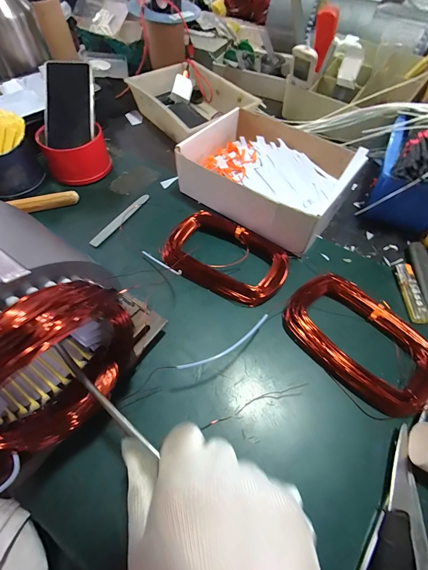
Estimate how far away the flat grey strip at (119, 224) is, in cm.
44.2
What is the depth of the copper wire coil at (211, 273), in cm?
39.6
